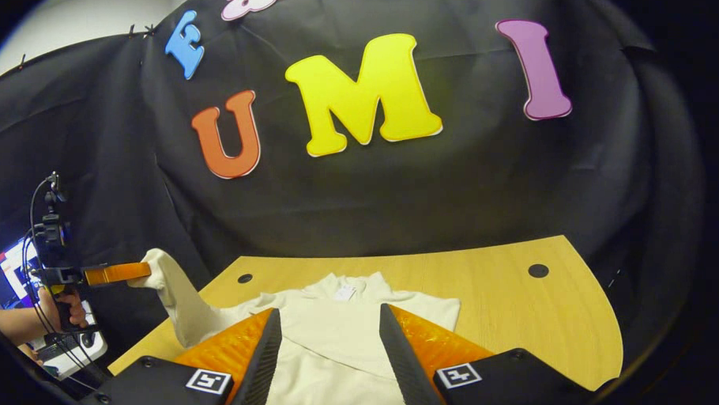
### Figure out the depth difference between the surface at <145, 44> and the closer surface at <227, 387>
61.7 cm

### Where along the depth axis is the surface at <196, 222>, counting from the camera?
95.3 cm

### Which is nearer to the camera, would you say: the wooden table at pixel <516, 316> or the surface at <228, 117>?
the wooden table at pixel <516, 316>

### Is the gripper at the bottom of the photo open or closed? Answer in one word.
Open

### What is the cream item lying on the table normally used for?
It is normally worn on the upper body as clothing.

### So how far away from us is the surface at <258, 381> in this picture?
7.5 cm

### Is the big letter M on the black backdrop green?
No, it's yellow.

